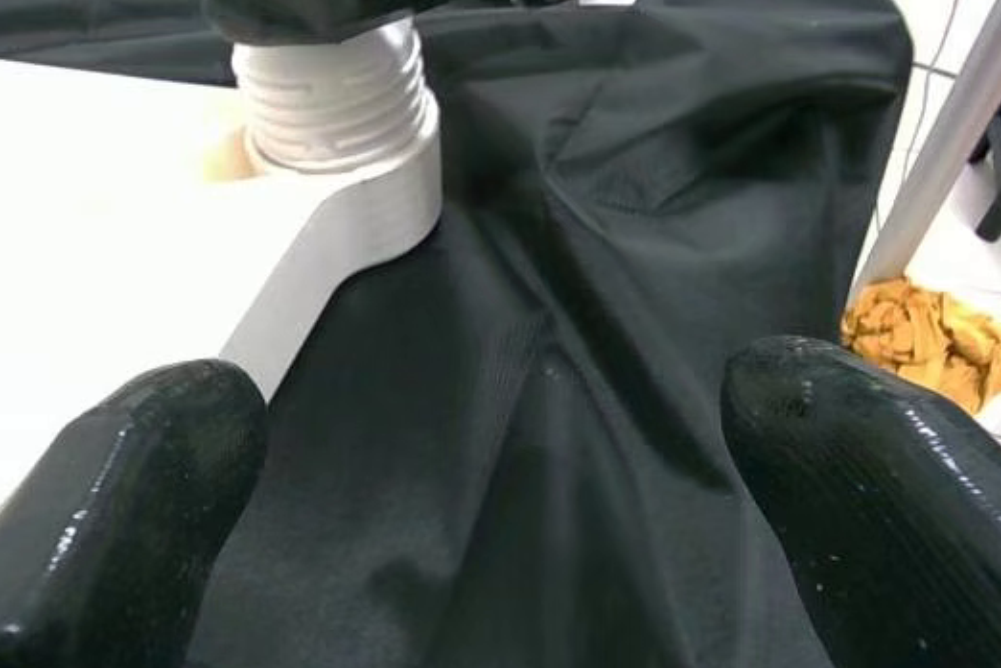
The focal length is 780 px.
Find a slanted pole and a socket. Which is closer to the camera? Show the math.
Slanted pole: at (954, 112), depth ≈ 72.5 cm
Socket: at (338, 119), depth ≈ 19.6 cm
Comparison: 19.6 < 72.5
Closer: socket
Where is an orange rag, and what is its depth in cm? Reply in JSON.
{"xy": [927, 334], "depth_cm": 85.0}
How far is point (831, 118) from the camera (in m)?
0.25
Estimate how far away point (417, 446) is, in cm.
17.0
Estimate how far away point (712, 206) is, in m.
0.22
